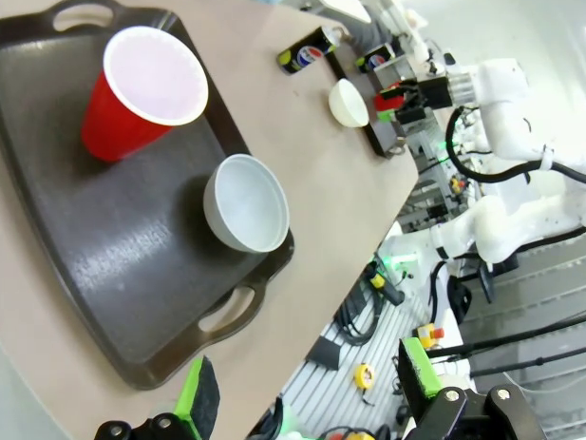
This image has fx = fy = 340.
Question: Tell me how much more distant pixel (x=437, y=190) is than pixel (x=158, y=382).
Options: 4948 mm | 9911 mm | 2470 mm | 19852 mm
Answer: 2470 mm

Question: between pixel (x=350, y=308) and the glossy dark brown rectangular tray at pixel (x=132, y=265) which is further from camera
Options: the glossy dark brown rectangular tray at pixel (x=132, y=265) | pixel (x=350, y=308)
Answer: pixel (x=350, y=308)

Question: whether pixel (x=274, y=167) is farther from the viewer than pixel (x=93, y=423)
Options: No | Yes
Answer: Yes

Question: Which is the more faraway one, pixel (x=47, y=323) or pixel (x=197, y=47)?
Options: pixel (x=47, y=323) | pixel (x=197, y=47)
Answer: pixel (x=197, y=47)

